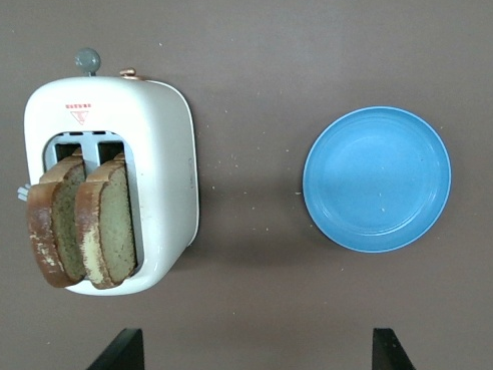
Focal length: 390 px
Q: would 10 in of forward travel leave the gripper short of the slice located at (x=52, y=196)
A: No.
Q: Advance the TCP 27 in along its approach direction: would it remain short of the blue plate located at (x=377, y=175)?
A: No.
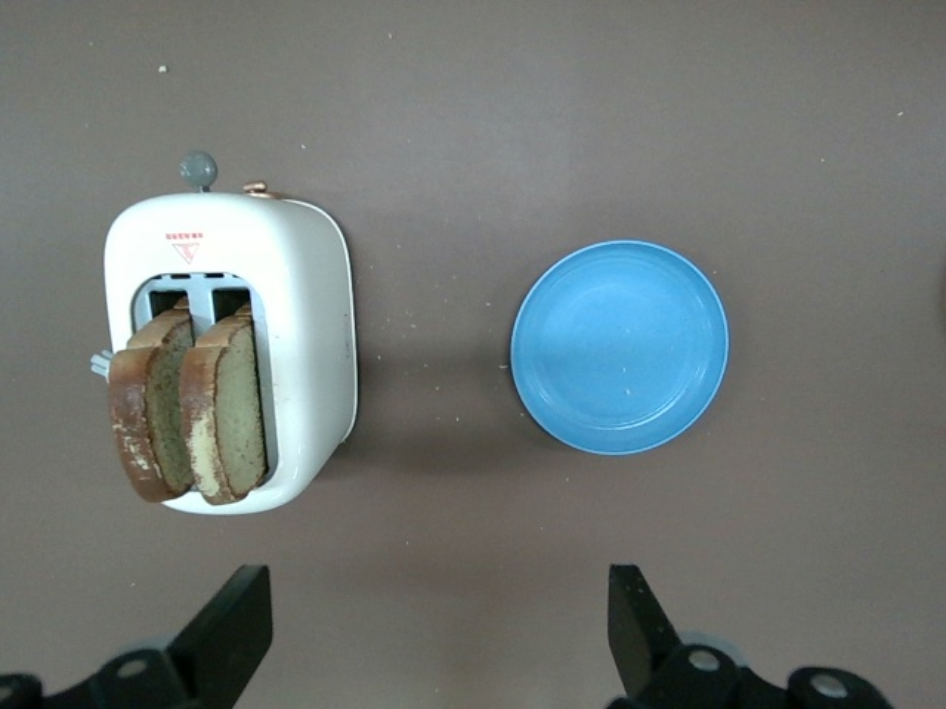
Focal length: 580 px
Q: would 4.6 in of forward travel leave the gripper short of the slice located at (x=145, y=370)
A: Yes.
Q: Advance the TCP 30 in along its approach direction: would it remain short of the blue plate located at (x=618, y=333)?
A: No.
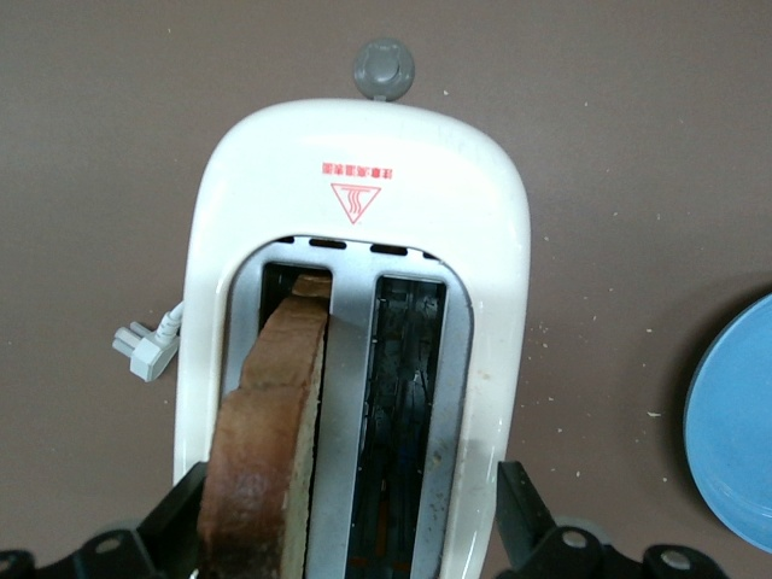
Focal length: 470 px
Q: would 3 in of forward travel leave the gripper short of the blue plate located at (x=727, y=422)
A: Yes.
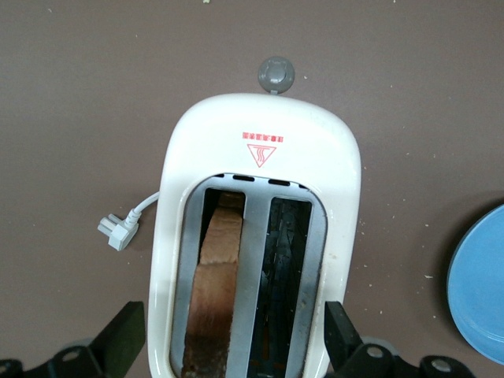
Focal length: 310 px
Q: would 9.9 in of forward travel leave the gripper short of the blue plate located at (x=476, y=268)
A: No.
